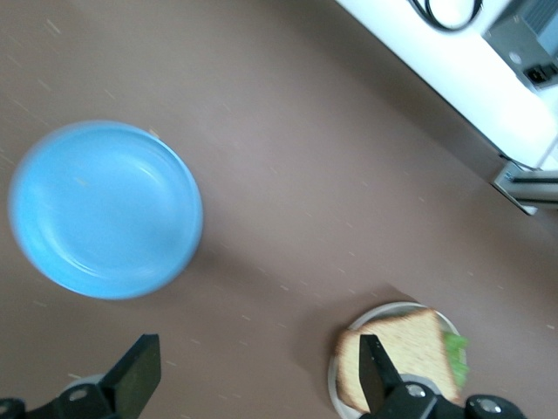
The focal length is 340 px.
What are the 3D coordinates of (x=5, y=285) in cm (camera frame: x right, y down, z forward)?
(-32.6, 8.4, 39.5)

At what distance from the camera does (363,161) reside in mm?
456

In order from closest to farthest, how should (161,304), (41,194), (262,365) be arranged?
(41,194) → (161,304) → (262,365)

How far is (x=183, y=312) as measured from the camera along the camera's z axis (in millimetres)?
435

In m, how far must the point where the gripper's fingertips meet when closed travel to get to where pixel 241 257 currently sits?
0.280

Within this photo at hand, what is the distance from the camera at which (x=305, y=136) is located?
0.439 metres

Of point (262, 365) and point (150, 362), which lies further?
point (262, 365)

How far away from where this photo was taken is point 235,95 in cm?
41.8

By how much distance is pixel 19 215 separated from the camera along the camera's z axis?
369 mm

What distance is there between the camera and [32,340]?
0.406 meters

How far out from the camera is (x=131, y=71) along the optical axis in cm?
39.4

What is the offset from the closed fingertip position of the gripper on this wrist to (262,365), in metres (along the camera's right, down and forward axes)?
(-0.016, 0.146, 0.297)

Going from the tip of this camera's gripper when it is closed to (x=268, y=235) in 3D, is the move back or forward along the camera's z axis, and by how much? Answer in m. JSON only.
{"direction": "forward", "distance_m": 0.280}

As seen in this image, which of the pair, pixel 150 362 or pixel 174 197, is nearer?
pixel 150 362

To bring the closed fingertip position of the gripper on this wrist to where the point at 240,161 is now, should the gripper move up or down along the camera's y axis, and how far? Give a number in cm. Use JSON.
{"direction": "up", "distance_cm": 12.8}

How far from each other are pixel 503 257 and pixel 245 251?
38.9 centimetres

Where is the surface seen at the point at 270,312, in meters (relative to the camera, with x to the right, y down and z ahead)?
(-0.015, 0.133, 0.456)

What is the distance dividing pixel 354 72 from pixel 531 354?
1.703 ft

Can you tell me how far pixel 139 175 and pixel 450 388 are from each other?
474 mm

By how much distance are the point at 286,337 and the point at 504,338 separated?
348 millimetres

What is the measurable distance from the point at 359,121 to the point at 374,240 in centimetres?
16.3

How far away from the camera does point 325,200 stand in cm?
45.3

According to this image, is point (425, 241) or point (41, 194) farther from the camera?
point (425, 241)

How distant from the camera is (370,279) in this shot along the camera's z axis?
476 mm

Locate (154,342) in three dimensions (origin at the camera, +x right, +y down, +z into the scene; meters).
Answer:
(-0.055, 0.056, 0.145)

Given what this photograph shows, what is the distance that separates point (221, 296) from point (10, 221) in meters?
0.262

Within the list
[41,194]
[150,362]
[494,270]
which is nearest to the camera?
[150,362]
